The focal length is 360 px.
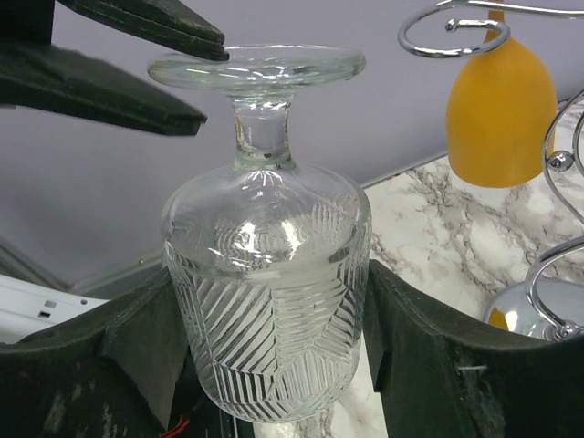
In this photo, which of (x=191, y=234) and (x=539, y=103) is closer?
(x=191, y=234)

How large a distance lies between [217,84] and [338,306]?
0.230 ft

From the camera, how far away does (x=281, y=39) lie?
480 millimetres

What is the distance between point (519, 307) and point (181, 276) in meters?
0.382

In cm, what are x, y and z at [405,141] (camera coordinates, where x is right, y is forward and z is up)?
(19.6, 63.0, 14.1)

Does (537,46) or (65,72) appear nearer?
(65,72)

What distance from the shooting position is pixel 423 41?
20.85 inches

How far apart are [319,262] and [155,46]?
0.457 metres

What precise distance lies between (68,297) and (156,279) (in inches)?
10.19

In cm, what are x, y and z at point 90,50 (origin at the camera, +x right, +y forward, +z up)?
(-24.7, 42.8, 20.7)

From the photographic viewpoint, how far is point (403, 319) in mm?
97

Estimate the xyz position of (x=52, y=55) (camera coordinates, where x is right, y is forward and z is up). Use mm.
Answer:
(-65, 95, 45)

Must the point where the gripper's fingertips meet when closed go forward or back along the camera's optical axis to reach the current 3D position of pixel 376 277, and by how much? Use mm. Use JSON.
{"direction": "back", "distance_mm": 23}

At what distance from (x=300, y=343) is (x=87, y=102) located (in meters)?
0.087

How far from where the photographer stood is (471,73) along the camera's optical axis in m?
0.258

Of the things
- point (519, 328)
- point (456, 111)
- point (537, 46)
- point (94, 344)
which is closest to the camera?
point (94, 344)

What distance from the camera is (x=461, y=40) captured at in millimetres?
542

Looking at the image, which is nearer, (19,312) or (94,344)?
(94,344)

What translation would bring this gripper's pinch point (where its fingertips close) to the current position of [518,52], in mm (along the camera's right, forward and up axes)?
(155, 87, 132)

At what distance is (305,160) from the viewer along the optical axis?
0.603m

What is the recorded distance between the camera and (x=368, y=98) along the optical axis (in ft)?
1.843

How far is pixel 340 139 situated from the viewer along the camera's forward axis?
1.954 feet

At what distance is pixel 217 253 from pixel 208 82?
0.044 meters

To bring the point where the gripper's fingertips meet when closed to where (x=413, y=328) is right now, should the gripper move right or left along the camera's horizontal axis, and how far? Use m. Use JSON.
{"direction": "right", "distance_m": 0.035}

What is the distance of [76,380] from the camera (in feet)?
0.225

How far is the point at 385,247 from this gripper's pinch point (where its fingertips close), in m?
0.381

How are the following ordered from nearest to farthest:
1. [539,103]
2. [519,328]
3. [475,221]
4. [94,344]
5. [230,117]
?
[94,344], [539,103], [519,328], [475,221], [230,117]
